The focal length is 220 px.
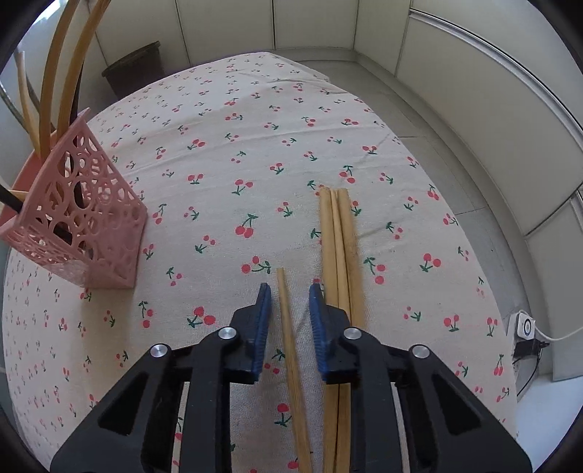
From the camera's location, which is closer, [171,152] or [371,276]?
[371,276]

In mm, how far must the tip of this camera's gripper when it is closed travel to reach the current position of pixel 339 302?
29

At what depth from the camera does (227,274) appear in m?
0.13

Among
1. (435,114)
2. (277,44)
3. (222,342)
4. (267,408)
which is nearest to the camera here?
(222,342)

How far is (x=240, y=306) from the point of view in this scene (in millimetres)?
122

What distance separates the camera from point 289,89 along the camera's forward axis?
225 mm

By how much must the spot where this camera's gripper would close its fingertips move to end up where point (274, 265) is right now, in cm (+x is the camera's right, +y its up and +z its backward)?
(-1.0, 1.8, -0.2)

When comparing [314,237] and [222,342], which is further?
[314,237]

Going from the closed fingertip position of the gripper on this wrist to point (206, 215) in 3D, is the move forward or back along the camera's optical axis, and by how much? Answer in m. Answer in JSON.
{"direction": "forward", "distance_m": 0.020}

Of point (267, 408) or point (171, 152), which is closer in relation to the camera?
point (267, 408)

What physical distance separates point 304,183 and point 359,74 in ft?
3.37

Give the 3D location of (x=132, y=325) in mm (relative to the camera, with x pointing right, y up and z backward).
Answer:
(-105, -58, -113)

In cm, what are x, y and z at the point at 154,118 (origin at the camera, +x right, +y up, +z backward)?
(-16.8, 14.7, -20.9)

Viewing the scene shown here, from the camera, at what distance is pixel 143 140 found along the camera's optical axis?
19.0 centimetres

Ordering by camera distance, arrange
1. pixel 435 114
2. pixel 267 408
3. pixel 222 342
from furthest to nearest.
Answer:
pixel 435 114 → pixel 267 408 → pixel 222 342

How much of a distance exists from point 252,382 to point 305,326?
55 millimetres

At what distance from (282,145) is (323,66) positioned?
3.325 feet

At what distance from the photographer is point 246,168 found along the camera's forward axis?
0.17 metres

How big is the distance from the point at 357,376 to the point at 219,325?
0.08m

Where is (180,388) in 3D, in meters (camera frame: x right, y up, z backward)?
(-0.041, -0.057, -0.062)

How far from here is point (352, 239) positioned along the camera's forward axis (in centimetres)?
13.6

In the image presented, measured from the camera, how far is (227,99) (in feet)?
0.69

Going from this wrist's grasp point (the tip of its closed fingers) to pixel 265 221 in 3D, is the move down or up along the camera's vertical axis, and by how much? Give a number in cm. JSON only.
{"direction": "up", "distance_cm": 4.5}

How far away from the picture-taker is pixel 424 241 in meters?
0.14

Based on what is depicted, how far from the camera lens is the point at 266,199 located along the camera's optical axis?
0.15 meters

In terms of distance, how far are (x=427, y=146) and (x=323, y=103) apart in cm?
54.2

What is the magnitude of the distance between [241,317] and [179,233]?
0.283 ft
